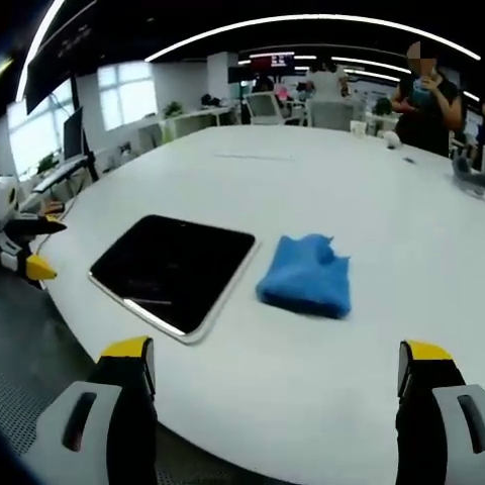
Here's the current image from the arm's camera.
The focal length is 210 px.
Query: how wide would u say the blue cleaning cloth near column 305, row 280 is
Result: That'd be about 8.4 centimetres.
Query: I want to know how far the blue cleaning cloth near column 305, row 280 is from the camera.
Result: Roughly 19.7 centimetres from the viewpoint.
